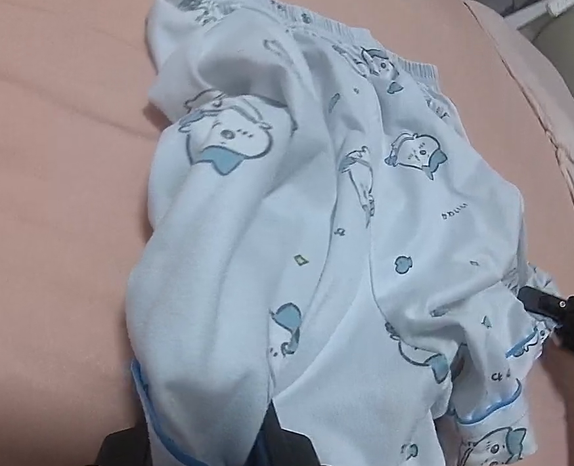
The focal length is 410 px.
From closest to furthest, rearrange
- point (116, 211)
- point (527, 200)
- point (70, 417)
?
point (70, 417)
point (116, 211)
point (527, 200)

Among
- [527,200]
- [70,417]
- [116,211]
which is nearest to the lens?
[70,417]

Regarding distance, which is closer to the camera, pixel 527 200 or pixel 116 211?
pixel 116 211

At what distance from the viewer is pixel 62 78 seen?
18.7 centimetres

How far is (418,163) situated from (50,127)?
201mm

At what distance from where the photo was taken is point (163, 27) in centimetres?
22.6

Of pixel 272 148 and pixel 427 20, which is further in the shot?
pixel 427 20

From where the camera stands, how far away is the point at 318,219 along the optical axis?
0.169 m

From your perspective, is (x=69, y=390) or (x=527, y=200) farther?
(x=527, y=200)

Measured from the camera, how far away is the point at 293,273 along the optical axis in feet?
0.501

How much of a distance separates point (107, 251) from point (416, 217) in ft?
0.504

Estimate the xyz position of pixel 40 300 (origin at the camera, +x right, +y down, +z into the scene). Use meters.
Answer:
(-0.096, 0.025, 0.137)

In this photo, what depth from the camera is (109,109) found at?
19.4 cm

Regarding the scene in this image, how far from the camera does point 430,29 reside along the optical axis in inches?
22.83

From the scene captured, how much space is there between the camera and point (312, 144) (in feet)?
0.563

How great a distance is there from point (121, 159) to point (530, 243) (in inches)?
17.32

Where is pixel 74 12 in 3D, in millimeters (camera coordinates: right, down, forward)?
(-129, -154, 215)

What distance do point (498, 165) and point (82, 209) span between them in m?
0.470

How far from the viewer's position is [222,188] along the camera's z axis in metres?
0.139

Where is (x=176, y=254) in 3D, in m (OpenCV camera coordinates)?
(-0.035, 0.007, 0.126)

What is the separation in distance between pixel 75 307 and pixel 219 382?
76 millimetres

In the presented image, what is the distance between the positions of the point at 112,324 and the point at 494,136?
0.535 meters

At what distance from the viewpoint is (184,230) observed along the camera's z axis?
0.130 m
